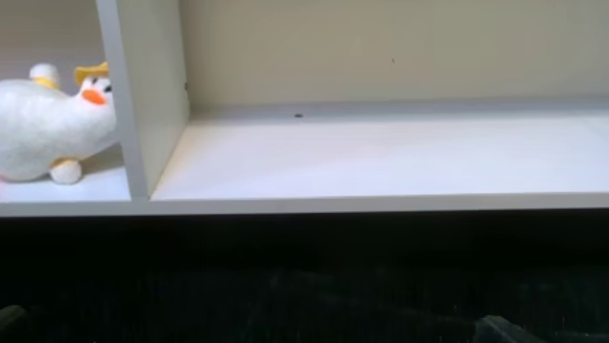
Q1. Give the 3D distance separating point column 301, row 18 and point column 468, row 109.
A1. 18.8 centimetres

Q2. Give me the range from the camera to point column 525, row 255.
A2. 37.1 centimetres

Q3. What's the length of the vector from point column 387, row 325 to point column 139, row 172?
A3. 19.8 centimetres

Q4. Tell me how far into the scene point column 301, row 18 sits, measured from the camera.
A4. 44.7 centimetres

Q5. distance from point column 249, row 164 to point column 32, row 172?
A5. 16.3 centimetres

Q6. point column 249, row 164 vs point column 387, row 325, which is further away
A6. point column 249, row 164

